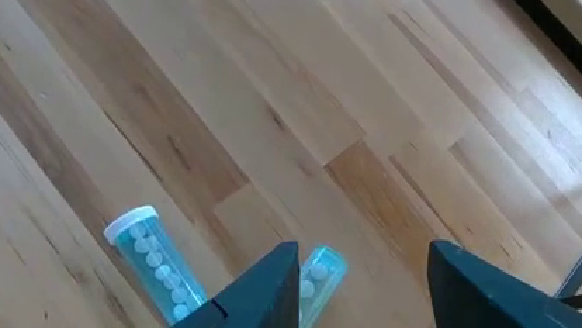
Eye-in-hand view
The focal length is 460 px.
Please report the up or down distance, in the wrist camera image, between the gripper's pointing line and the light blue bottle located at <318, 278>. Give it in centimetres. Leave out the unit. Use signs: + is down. 8.5
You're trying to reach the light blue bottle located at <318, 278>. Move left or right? left
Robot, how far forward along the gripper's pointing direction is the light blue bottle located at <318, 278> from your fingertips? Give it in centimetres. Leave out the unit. 12.5
